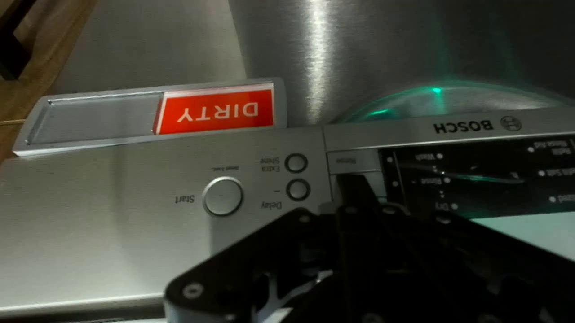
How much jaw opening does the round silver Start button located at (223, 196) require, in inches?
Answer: 0.9 inches
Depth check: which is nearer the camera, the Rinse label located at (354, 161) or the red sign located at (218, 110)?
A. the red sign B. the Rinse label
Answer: B.
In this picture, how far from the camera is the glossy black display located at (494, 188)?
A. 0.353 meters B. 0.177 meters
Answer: B.
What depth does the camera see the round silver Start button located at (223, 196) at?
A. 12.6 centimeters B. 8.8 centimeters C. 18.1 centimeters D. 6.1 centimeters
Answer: C.
